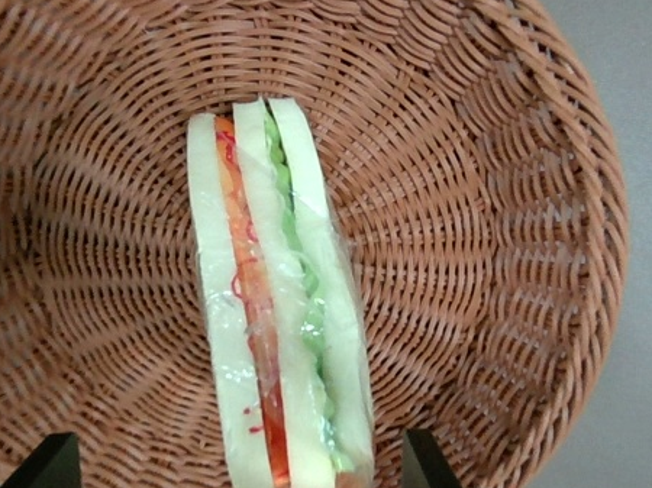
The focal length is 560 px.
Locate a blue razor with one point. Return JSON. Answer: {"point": null}
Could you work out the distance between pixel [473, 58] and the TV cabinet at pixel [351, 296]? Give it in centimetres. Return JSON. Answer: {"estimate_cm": null}
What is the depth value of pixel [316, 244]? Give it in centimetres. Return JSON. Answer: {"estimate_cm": 19.0}
